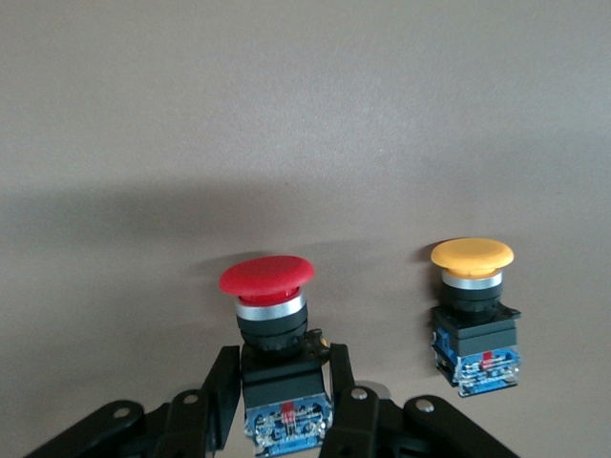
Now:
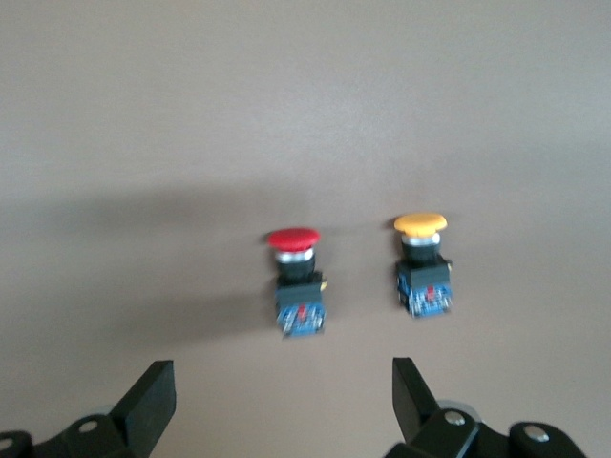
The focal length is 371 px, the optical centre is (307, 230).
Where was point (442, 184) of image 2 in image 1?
[499, 195]
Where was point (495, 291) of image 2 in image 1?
[572, 347]
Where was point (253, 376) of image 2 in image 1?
out of view
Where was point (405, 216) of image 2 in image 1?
[446, 243]
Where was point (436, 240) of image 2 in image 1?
[497, 283]
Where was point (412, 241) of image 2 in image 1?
[461, 284]
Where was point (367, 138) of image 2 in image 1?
[389, 128]
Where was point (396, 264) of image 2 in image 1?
[432, 312]
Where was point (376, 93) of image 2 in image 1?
[403, 61]
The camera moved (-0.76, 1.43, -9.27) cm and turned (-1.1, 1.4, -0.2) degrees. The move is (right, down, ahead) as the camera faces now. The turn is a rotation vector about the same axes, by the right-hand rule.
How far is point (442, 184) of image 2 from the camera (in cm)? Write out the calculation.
Same point in image 1: (499, 195)
Lens distortion: small
With the camera's turn undone = (499, 195) rotated by (1.1, -1.4, 0.2) degrees = (488, 189)
Parallax in x = 488 - 442 = 46 px
Pixels from centre = 488 - 307 = 181 px
Depth = (focal length * move right - pixels from centre * move ahead) / parallax = (371 * (-0.76) - 181 * (-9.27)) / 46 = (-281.96 - (-1677.87)) / 46 = 1395.91 / 46 = 30.3 cm
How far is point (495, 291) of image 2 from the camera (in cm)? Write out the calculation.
Same point in image 1: (572, 347)
Lens distortion: small
With the camera's turn undone = (572, 347) rotated by (1.1, -1.4, 0.2) degrees = (557, 338)
Parallax in x = 557 - 495 = 62 px
Pixels from centre = 557 - 307 = 250 px
Depth = (focal length * move right - pixels from centre * move ahead) / parallax = (371 * (-0.76) - 250 * (-9.27)) / 62 = (-281.96 - (-2317.5)) / 62 = 2035.54 / 62 = 32.8 cm
